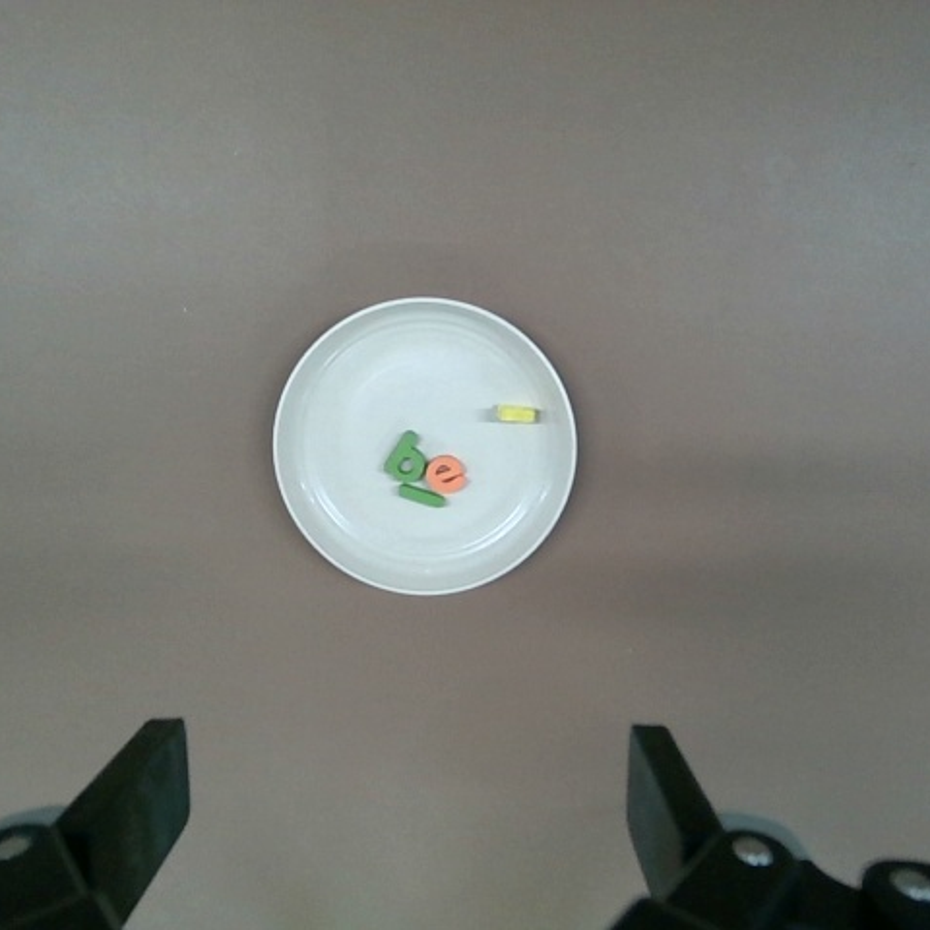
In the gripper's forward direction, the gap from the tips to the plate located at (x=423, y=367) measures 13.5 in.
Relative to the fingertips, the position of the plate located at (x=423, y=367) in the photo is higher.
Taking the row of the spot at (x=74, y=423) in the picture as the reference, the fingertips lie below it.
